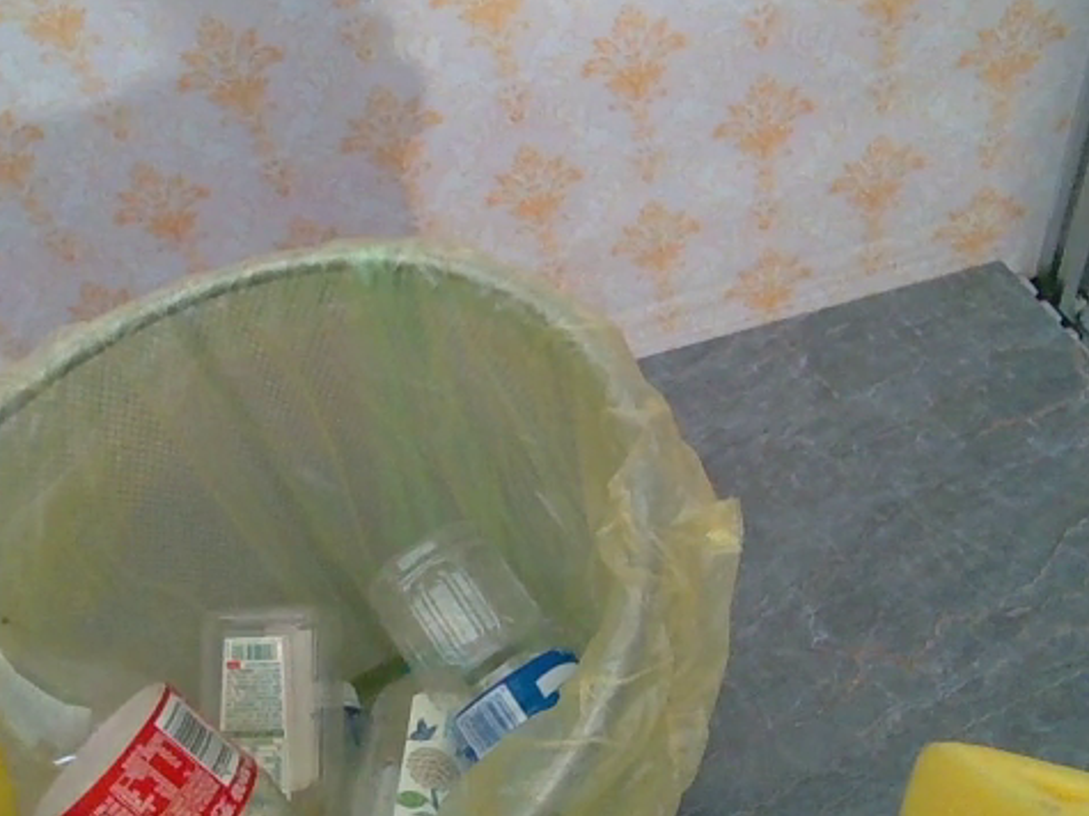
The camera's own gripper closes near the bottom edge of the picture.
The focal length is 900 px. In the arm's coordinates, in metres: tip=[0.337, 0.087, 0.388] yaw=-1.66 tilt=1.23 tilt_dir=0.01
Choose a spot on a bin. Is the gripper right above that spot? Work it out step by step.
Bin: pixel (246, 436)
Going straight down, the gripper lands: below the picture
Error right in the picture ≈ -0.140 m
Error up in the picture ≈ 0.232 m
Picture right, in the arm's axes = (cos(yaw), sin(yaw)) = (cos(-1.66), sin(-1.66)) = (-0.089, -0.996)
Picture up, in the arm's axes = (-sin(yaw), cos(yaw)) = (0.996, -0.089)
Move = error right × picture right + error up × picture up = -0.140 × (-0.089, -0.996) + 0.232 × (0.996, -0.089) = (0.244, 0.119) m
New position = tip + move = (0.337, 0.087) + (0.244, 0.119) = (0.581, 0.206) m
Distance to move = √(0.244² + 0.119²) = 0.271 m
Lined up (within 0.02 m)? 0.271 ≥ 0.02, so no
